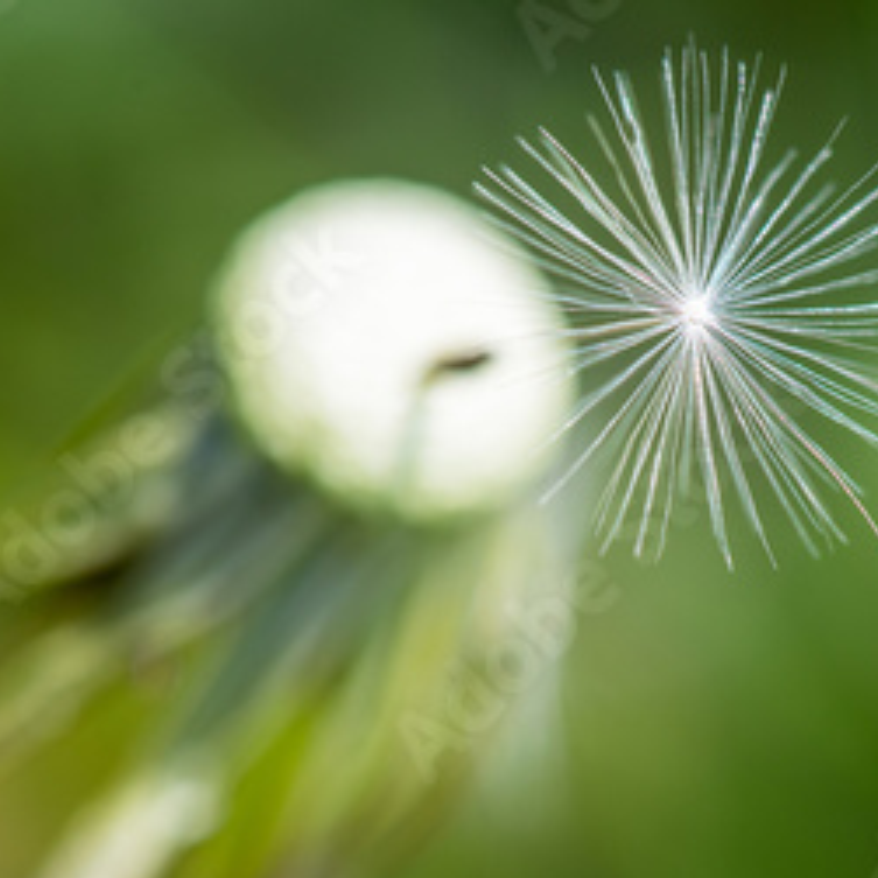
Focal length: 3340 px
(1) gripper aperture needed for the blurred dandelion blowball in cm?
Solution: around 1.0 centimeters
